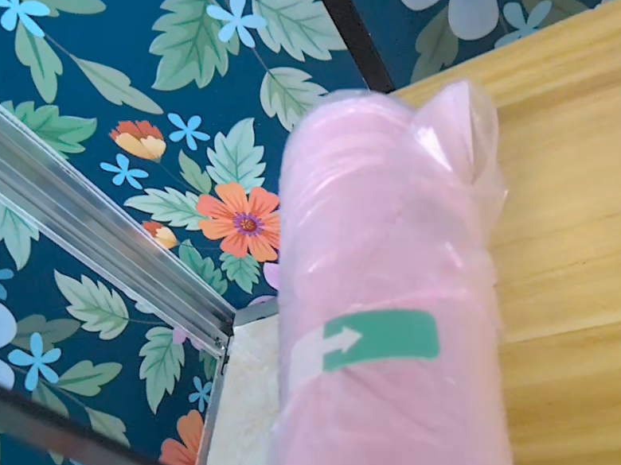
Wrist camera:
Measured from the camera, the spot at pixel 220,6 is 36 cm away.
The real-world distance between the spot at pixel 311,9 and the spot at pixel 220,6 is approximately 6 cm.
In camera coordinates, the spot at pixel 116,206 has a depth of 50 cm.
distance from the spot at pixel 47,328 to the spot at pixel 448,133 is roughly 42 cm
